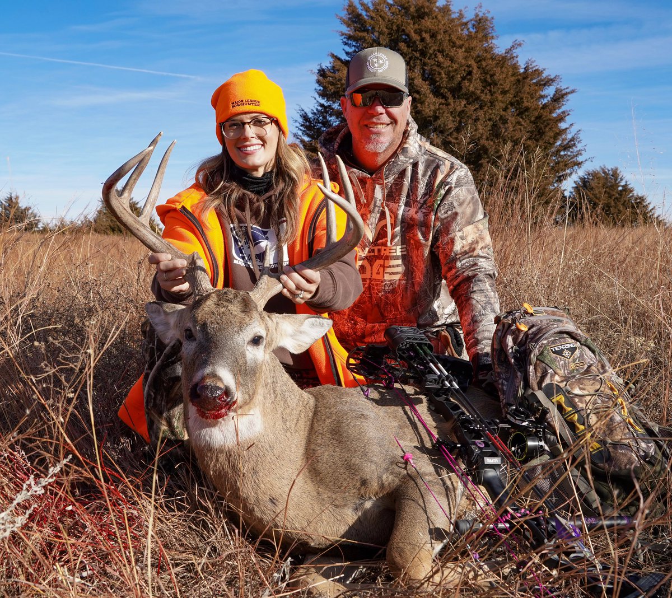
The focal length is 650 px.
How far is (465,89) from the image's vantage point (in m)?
14.2

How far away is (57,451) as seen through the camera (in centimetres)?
313

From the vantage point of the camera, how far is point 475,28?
51.6 ft

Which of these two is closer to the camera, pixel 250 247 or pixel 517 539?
pixel 517 539

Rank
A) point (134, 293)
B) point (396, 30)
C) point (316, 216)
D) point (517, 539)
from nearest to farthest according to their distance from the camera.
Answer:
point (517, 539), point (316, 216), point (134, 293), point (396, 30)

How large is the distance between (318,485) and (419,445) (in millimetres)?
523

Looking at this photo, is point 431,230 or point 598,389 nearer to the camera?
point 598,389

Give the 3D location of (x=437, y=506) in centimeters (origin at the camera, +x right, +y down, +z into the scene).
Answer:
(41, 84, 264)

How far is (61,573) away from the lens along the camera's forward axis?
7.11ft

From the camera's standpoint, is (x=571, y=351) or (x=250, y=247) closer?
(x=571, y=351)

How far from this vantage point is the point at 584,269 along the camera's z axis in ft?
18.8

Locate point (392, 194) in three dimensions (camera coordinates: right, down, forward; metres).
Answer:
(0.39, -0.72, 4.46)

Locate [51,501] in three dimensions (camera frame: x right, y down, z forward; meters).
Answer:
(-1.18, 0.84, 2.71)

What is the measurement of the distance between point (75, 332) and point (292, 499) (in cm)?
256

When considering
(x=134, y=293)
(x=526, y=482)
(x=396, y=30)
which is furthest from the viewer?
(x=396, y=30)

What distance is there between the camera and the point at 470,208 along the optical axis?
14.1 feet

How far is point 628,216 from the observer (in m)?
8.02

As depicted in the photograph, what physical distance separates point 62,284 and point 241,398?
365 cm

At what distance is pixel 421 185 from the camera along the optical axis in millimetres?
4402

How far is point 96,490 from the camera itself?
10.2ft

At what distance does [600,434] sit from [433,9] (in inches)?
568

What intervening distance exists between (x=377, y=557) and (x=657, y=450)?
1.29 metres

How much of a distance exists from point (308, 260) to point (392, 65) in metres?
2.08
